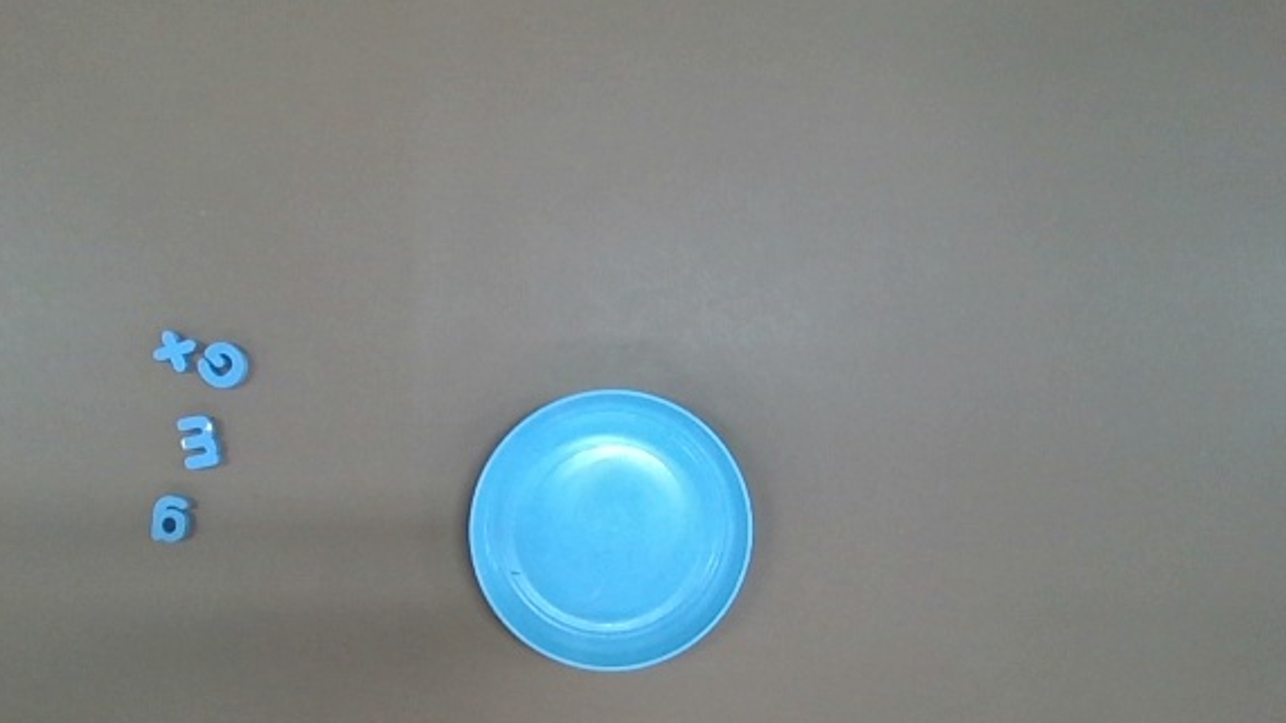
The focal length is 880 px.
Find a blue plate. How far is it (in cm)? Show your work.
Position in the image: (613, 501)
Endpoints: (469, 530), (751, 530)
Apparent size = 751 - 469 = 282 px
Actual size ≈ 19.7 cm
Distance = focal length × actual size / apparent size = 880 × 19.7 / 282 = 61.5 cm
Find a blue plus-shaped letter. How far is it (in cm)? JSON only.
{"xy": [176, 347], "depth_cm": 61.4}
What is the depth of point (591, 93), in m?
0.611
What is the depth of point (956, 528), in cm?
63.8
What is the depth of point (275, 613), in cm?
63.1
